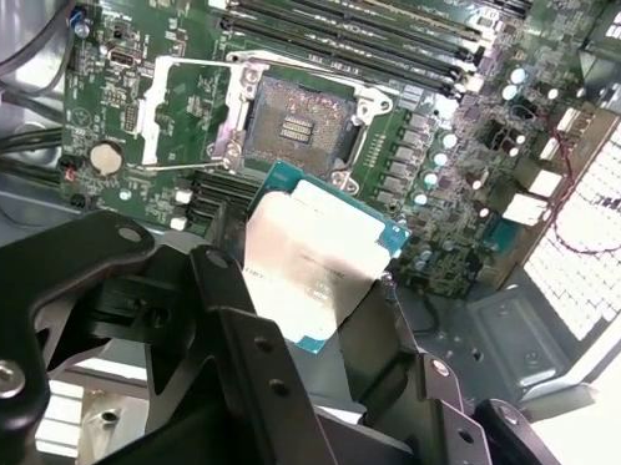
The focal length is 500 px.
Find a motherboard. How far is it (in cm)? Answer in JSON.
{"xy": [418, 106], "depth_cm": 29.7}
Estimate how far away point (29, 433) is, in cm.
6.3
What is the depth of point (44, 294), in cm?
8.0
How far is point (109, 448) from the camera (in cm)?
42.0
